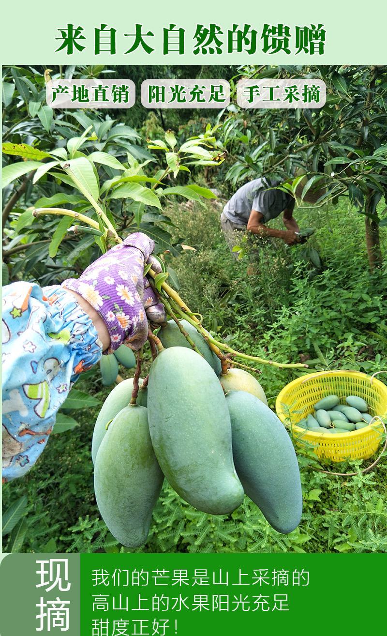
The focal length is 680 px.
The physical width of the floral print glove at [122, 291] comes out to 9.5 cm.
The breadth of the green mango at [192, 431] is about 7.0 cm.
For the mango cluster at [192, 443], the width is 20.0 cm.
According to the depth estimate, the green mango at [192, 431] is 59.0 cm from the camera.
